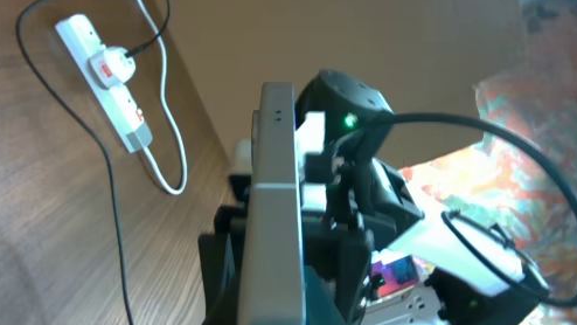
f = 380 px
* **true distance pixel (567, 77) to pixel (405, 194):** 255.5 cm.
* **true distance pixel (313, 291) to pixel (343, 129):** 20.6 cm.
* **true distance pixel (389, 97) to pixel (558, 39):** 194.3 cm.
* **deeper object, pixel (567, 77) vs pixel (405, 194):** Pixel (567, 77).
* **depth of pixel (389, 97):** 94.0 cm.
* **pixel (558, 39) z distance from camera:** 223.8 cm.
